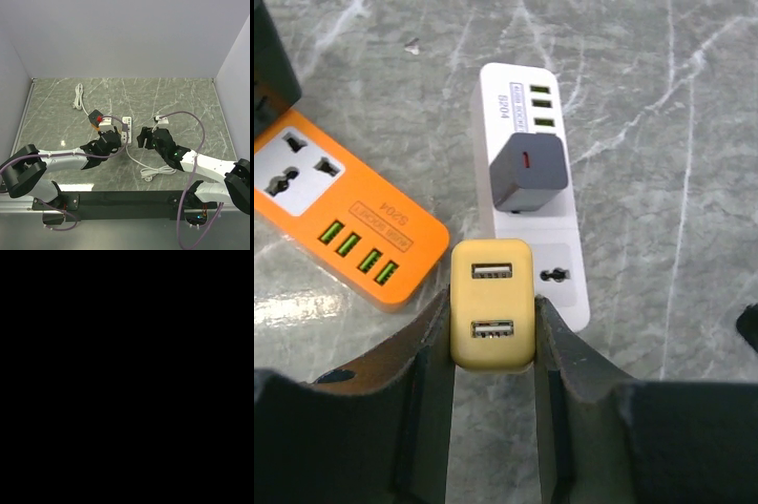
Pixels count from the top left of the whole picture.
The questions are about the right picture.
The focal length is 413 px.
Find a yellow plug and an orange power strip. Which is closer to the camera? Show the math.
Yellow plug: at (493, 316), depth: about 12.3 cm
Orange power strip: at (340, 210), depth: about 19.3 cm
Depths: 12.3 < 19.3
Closer to the camera: yellow plug
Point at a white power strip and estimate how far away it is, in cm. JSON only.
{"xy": [544, 225], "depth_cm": 22.4}
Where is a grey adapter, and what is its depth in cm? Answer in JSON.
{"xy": [528, 171], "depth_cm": 19.0}
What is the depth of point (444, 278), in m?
0.232
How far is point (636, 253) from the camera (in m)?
0.275
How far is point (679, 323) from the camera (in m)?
0.273
